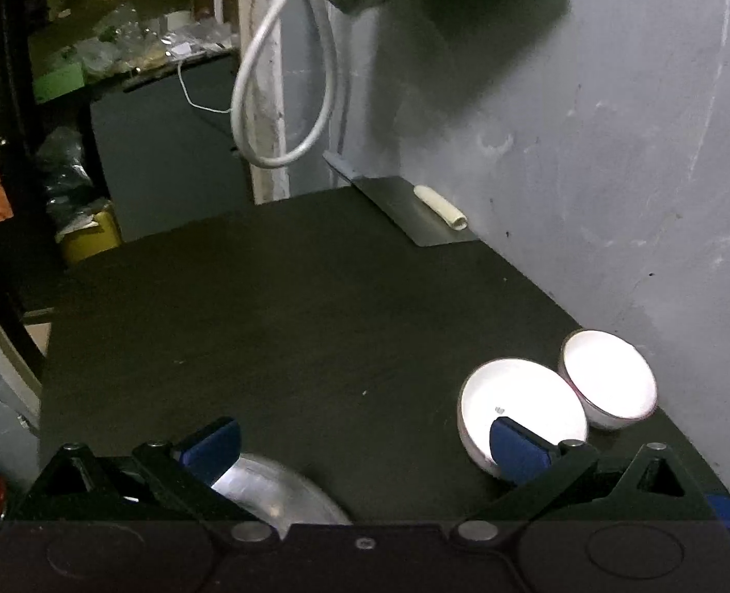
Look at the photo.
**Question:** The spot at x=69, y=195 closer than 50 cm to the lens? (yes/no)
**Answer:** no

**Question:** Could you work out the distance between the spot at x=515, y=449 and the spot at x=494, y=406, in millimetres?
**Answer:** 124 mm

